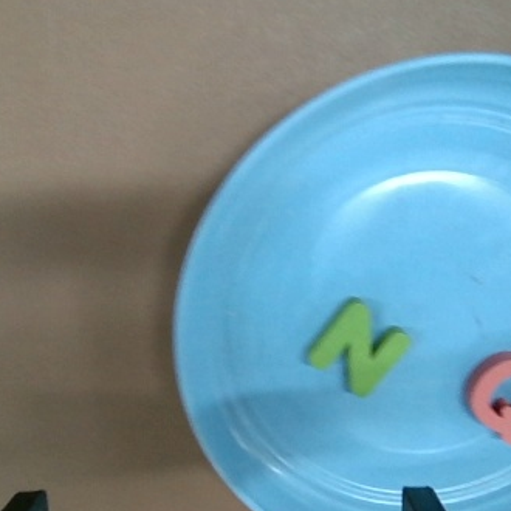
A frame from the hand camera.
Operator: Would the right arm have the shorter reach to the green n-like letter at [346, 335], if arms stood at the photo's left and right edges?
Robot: Yes
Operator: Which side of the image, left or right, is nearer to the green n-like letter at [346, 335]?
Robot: Right
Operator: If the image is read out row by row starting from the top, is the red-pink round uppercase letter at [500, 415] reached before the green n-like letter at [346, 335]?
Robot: No
